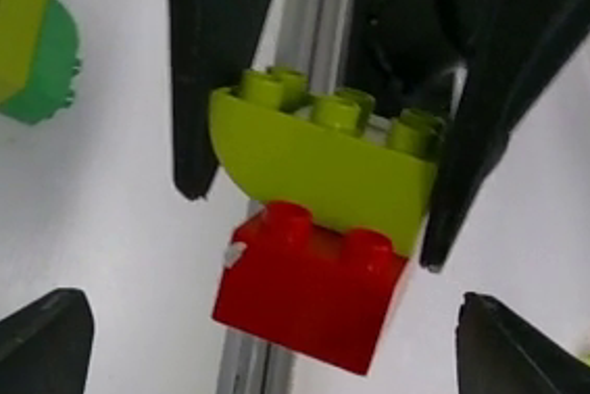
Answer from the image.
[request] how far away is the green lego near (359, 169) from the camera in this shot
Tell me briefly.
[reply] The green lego near (359, 169) is at a depth of 15.9cm.
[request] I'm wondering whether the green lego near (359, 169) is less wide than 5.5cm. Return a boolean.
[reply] true
